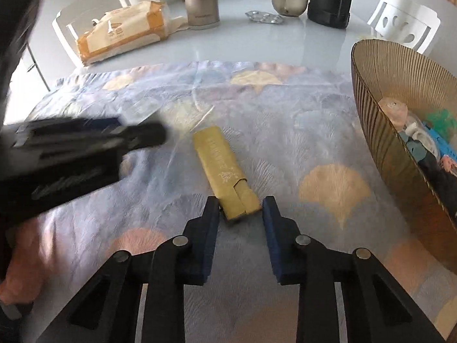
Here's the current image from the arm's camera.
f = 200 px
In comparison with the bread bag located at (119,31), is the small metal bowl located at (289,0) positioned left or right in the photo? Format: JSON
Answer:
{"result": "right"}
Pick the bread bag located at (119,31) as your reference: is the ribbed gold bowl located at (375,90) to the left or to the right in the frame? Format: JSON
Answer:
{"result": "right"}
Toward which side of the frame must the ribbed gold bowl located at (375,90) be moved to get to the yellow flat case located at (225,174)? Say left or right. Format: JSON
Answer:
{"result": "left"}
